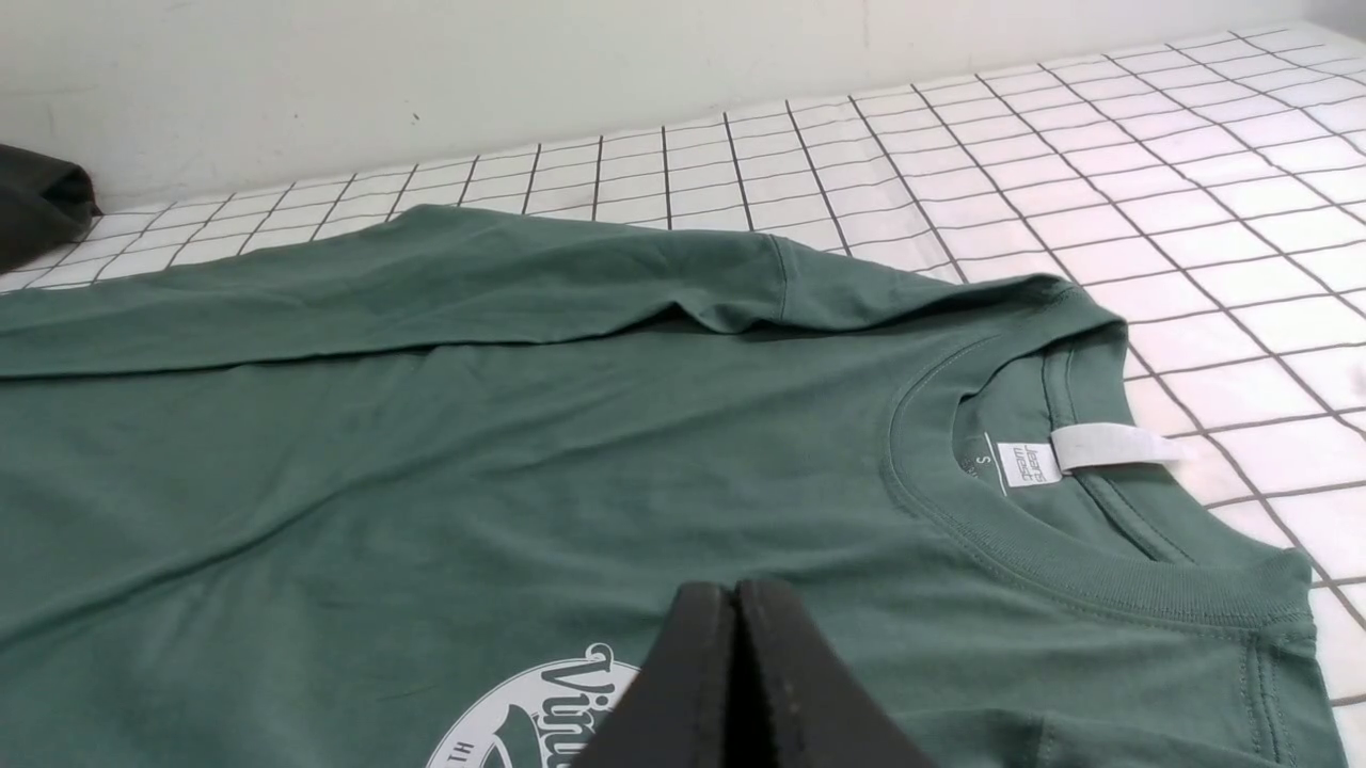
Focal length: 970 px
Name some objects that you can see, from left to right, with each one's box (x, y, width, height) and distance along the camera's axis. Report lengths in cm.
1. green t-shirt: [0, 208, 1345, 560]; 39.4 cm
2. black fabric item: [0, 145, 100, 128]; 68.7 cm

